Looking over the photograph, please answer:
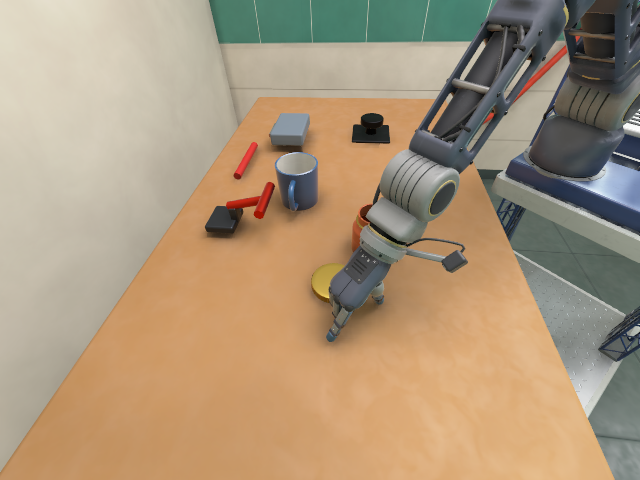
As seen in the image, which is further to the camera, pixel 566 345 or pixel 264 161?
pixel 566 345

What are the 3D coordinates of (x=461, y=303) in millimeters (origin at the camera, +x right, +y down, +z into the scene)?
(229, 103, 489)

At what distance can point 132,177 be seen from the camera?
3.776 ft

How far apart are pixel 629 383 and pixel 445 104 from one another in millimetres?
1299

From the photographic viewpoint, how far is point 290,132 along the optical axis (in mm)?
817

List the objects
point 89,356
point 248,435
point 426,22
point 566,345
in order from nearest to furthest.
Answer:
point 248,435
point 89,356
point 566,345
point 426,22

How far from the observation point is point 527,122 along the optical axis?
1.874 metres

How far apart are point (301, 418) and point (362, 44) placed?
6.139 feet

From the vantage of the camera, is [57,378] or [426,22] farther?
[426,22]

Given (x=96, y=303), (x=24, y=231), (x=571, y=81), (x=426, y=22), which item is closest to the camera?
(x=571, y=81)

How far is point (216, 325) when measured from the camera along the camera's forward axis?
475mm

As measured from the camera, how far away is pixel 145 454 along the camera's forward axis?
14.11 inches

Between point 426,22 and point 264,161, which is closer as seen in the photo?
point 264,161

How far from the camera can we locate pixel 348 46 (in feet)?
5.582

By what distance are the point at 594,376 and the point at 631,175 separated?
2.535 feet

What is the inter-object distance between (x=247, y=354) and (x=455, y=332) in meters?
0.310

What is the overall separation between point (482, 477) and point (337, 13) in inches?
76.01

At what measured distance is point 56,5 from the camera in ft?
2.723

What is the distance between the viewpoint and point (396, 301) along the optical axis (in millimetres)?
496

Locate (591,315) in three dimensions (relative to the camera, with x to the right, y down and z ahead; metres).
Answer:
(1.075, 0.299, 1.199)

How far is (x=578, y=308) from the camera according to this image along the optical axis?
4.011ft

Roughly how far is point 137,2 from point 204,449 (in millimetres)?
1465

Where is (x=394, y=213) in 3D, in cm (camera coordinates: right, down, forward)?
(9.4, -3.3, 38.0)
